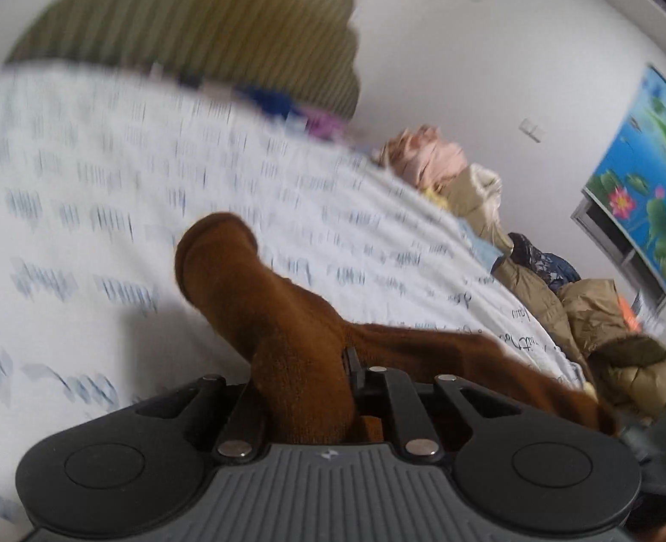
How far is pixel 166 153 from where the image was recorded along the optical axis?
0.315 meters

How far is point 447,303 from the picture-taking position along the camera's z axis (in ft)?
1.242

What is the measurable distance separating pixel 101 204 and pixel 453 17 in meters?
2.585

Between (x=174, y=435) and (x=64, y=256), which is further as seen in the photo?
(x=64, y=256)

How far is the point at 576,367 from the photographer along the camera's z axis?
1.426ft

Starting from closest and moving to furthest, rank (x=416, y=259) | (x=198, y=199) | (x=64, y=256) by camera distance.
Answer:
(x=64, y=256) < (x=198, y=199) < (x=416, y=259)

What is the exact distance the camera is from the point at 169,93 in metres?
0.436

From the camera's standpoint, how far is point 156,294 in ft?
0.587

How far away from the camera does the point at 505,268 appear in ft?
1.716

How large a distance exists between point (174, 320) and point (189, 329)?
0.035 ft

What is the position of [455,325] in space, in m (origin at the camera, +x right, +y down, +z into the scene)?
(0.143, 0.063, 0.352)

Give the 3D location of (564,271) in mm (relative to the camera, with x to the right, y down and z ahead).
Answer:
(826, -1, 927)

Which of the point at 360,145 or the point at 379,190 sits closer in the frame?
the point at 379,190

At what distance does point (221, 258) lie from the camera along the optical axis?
0.115 meters

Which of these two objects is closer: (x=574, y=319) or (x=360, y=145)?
(x=574, y=319)

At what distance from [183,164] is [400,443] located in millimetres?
351

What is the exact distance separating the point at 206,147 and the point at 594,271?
7.979 ft

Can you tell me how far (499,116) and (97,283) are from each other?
2.334 m

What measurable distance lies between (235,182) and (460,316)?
0.312 m

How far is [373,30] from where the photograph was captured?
1639mm

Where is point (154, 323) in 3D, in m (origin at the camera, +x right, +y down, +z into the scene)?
(-0.103, 0.030, 0.163)

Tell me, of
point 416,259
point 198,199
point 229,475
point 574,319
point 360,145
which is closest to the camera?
point 229,475

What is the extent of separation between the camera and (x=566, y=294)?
0.716m
